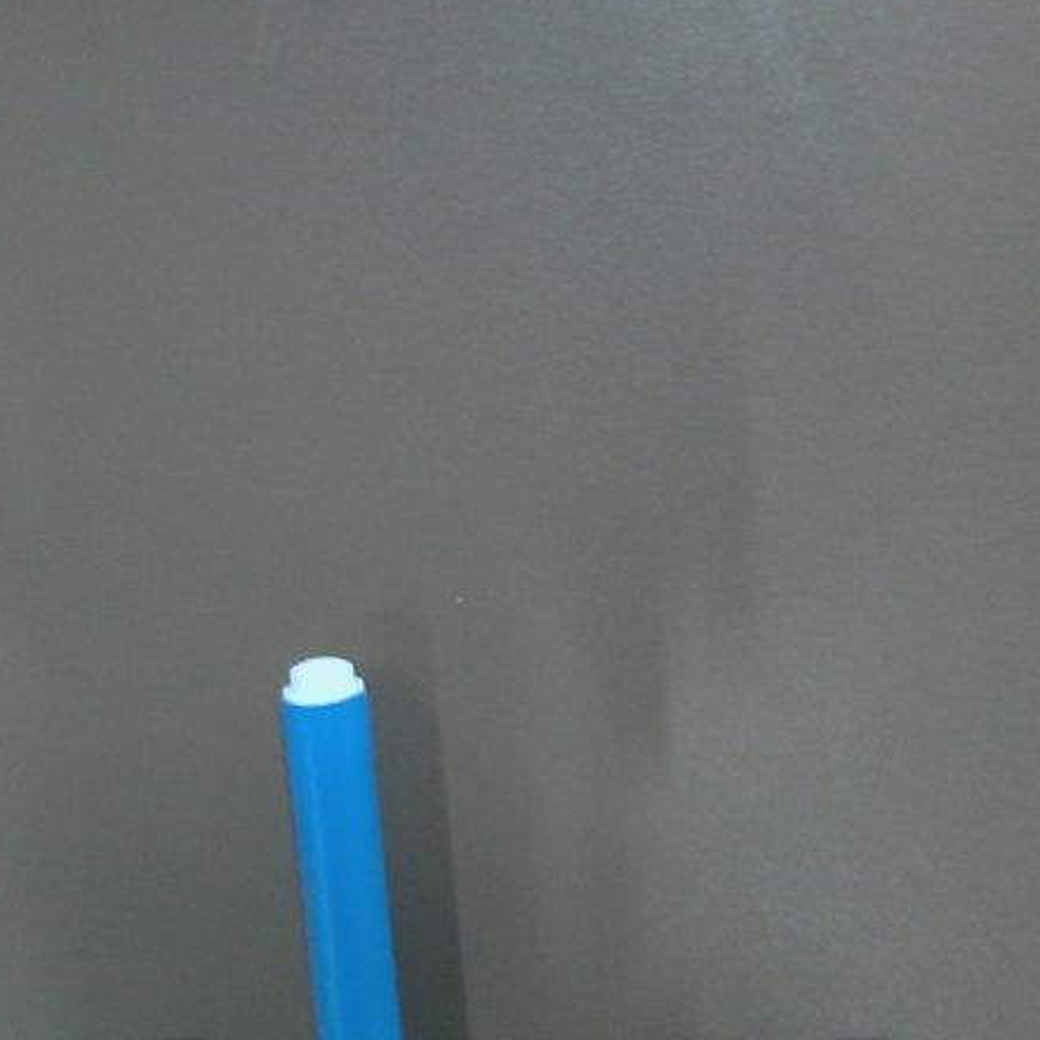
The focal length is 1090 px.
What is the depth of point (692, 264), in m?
0.207
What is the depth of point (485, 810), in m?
0.211
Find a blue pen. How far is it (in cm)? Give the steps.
Location: (323, 709)
Edge pixels: (301, 853), (383, 845)
Size in the image = √((383 - 301)² + (853 - 845)²) = 82 px
True size ≈ 1.5 cm
Distance = focal length · true size / size in the image = 1090 · 1.5 / 82 = 19.9 cm
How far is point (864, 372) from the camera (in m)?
0.204
